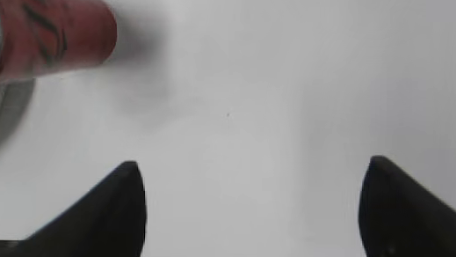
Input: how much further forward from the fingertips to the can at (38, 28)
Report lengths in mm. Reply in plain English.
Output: The along-axis distance from the fingertips to the can at (38, 28) works out to 121 mm.
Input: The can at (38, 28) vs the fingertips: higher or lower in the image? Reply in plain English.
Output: In the image, the can at (38, 28) appears higher than the fingertips.
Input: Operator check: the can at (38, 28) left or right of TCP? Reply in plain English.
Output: In this image, the can at (38, 28) sits on the gripper's left.
